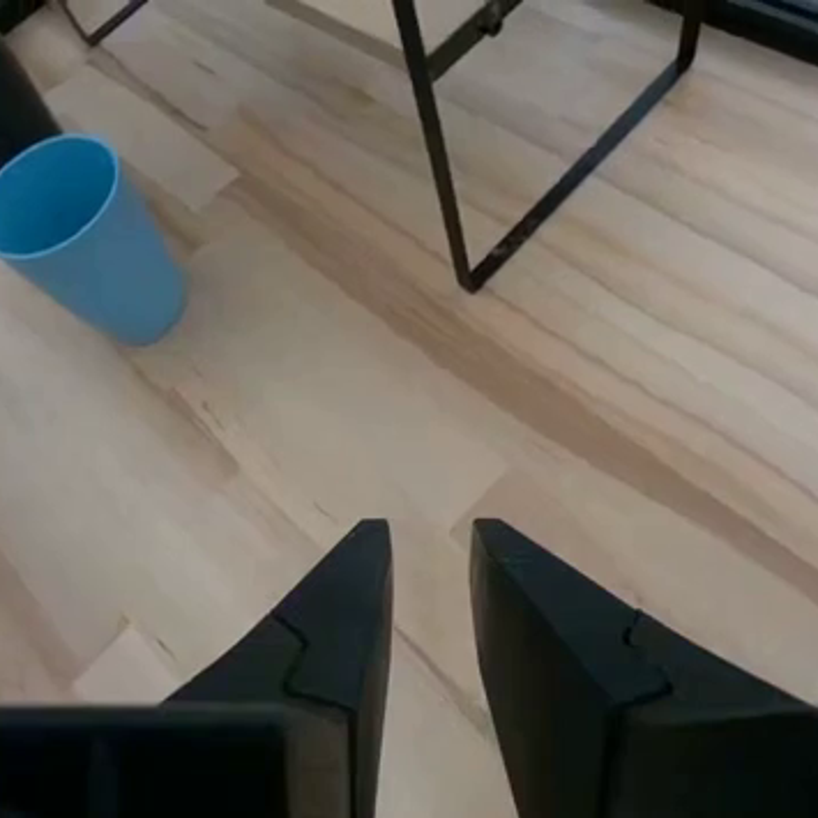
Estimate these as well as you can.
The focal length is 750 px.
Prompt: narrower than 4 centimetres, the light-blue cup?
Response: No

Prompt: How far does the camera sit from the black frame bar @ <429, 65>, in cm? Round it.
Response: 29 centimetres

